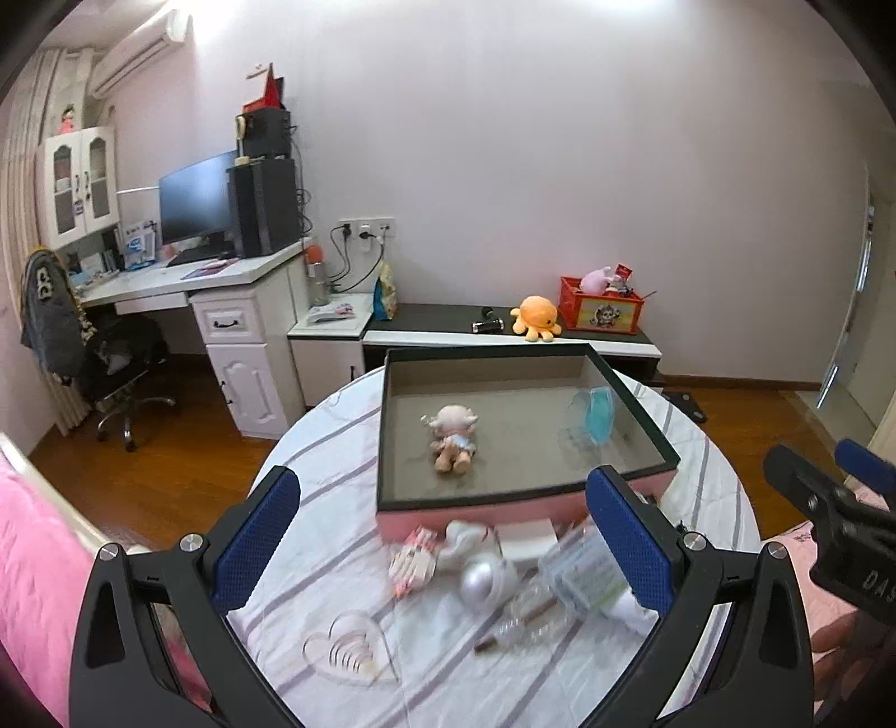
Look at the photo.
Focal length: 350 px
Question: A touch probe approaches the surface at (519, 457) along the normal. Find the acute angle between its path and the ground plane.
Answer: 90 deg

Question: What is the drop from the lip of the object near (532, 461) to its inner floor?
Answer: 4.9 centimeters

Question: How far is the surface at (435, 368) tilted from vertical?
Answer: 11 deg

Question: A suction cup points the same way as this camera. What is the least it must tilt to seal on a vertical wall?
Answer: 32 deg

